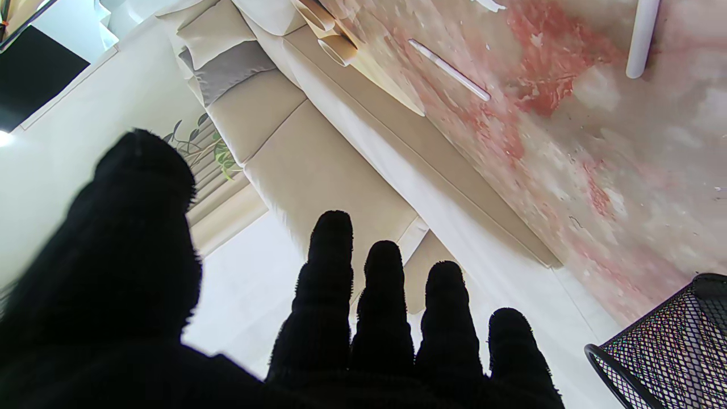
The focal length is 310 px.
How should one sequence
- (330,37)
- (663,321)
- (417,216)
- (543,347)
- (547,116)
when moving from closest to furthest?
(663,321) < (547,116) < (543,347) < (417,216) < (330,37)

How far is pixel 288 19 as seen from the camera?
32.32 inches

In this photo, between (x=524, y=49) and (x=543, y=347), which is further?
(x=543, y=347)

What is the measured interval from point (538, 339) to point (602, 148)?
343mm

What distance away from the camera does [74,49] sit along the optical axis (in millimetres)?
2711

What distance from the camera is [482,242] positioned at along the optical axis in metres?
0.524

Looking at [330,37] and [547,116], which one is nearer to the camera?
[547,116]

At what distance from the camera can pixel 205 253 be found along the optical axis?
2.052ft

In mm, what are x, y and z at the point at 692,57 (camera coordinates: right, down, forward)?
(149, -70, 139)

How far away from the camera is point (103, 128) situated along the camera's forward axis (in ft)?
2.708

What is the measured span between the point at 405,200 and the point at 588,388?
39.1 cm

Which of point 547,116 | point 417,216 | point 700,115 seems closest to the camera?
point 700,115

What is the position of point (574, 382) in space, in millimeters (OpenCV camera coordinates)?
(296, 248, 441)

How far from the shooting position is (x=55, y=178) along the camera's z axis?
2.637ft

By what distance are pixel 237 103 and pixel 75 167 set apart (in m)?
0.473

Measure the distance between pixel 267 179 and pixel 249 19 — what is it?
473mm

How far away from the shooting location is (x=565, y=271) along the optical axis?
1.591ft

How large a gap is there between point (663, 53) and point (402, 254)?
1.433 feet

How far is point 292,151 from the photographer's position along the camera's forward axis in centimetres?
67.0

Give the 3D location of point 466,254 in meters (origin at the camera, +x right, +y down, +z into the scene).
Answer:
(0.166, 0.075, 0.522)

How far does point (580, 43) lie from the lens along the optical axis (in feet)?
0.617

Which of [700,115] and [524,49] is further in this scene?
[524,49]

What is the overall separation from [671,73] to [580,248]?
11.27 inches
